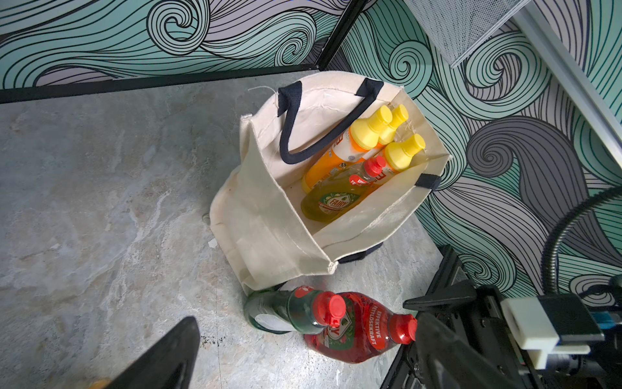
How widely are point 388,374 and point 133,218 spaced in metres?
0.545

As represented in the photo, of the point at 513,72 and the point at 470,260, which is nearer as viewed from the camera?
the point at 513,72

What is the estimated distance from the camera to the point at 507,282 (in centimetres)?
66.5

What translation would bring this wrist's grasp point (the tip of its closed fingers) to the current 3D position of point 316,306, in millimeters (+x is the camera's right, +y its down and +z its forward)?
(10, 55, 132)

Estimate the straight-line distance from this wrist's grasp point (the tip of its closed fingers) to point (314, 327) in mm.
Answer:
159

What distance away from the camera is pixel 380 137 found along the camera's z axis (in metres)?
0.379

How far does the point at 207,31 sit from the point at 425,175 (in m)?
0.508

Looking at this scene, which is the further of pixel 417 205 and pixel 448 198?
pixel 448 198

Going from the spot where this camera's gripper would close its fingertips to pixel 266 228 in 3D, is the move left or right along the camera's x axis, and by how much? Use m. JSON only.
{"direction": "left", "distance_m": 0.043}

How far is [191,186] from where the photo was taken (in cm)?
39.2

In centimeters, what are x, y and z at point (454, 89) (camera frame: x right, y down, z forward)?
(39.1, -27.0, 57.6)

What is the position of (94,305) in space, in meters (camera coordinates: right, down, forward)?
(-0.273, 0.129, 0.279)

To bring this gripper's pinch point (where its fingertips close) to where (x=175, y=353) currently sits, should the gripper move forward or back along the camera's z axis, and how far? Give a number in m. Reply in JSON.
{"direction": "back", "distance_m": 0.019}

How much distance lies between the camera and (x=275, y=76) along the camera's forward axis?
62.3cm

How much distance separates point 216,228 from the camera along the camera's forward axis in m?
0.372

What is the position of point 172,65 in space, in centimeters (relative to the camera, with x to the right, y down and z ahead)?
(-28.8, -26.5, 46.5)

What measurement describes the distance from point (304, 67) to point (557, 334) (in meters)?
0.793

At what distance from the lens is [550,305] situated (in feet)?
0.581

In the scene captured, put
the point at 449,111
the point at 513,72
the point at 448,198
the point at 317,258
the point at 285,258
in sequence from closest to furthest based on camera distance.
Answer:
the point at 317,258 < the point at 285,258 < the point at 513,72 < the point at 449,111 < the point at 448,198

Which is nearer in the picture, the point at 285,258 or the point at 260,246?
the point at 285,258

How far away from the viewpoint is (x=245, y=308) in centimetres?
35.1

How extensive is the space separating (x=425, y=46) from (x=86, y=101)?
2.467ft

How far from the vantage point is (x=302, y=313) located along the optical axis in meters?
0.236

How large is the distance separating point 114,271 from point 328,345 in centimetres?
32.3

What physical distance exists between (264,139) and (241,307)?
0.265 metres

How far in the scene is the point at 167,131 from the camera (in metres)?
0.409

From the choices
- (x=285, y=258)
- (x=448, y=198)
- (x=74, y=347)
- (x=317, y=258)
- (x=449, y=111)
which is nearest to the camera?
(x=317, y=258)
